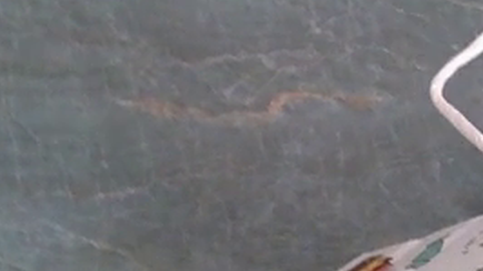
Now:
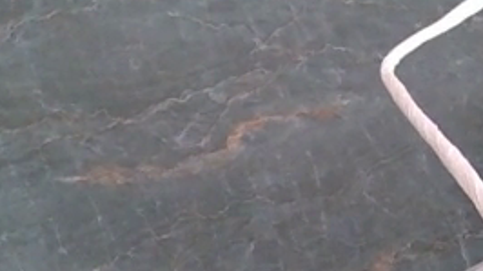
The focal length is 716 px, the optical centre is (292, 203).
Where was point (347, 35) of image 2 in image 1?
[392, 39]
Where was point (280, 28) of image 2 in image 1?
[335, 17]
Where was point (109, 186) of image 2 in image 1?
[157, 118]
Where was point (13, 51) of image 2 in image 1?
out of view
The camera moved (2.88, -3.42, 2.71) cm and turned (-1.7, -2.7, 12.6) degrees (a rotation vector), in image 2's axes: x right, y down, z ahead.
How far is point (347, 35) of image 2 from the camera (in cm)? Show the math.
Match in image 1: (392, 39)
Lens distortion: small
Corrected for the turn = (392, 39) rotated by (1.7, 2.7, -12.6) degrees = (386, -6)
Shift in y = -6 - 35 = -41 px
Pixels from centre = -6 - 203 = -209 px
Depth = (focal length * move down - pixels from centre * move ahead) / shift = (716 * (-3.42) - (-209) * 2.71) / (-41) = (-2448.72 - (-566.39)) / (-41) = -1882.33 / (-41) = 45.9 cm
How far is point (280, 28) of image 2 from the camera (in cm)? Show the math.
Match in image 1: (335, 17)
Lens distortion: small
Corrected for the turn = (335, 17) rotated by (1.7, 2.7, -12.6) degrees = (325, -15)
Shift in x = 325 - 280 = 45 px
Pixels from centre = 325 - 292 = 33 px
Depth = (focal length * move right - pixels from centre * move ahead) / shift = (716 * 2.88 - 33 * 2.71) / 45 = (2062.08 - 89.43) / 45 = 1972.65 / 45 = 43.8 cm
